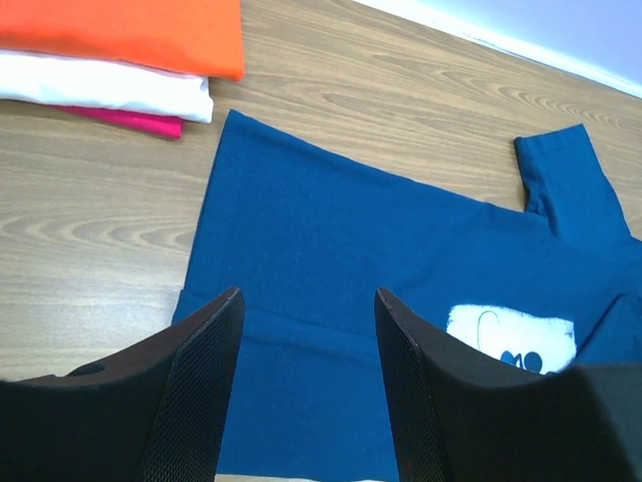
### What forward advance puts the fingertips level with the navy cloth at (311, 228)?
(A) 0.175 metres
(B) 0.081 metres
A

